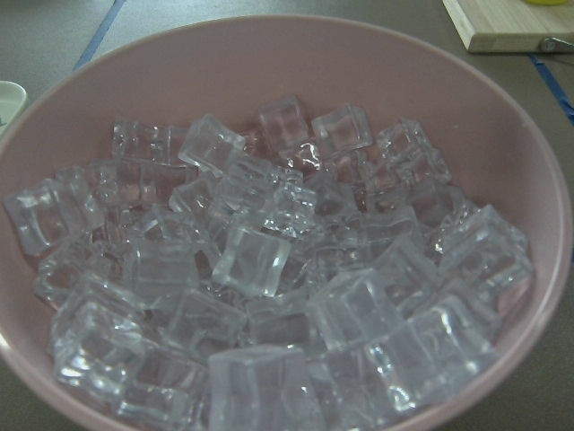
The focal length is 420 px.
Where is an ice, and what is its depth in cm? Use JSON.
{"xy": [210, 147], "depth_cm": 20.5}
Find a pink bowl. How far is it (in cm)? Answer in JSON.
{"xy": [221, 67], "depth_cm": 21.7}
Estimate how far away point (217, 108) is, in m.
0.224
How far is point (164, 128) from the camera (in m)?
0.208
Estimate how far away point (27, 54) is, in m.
0.379
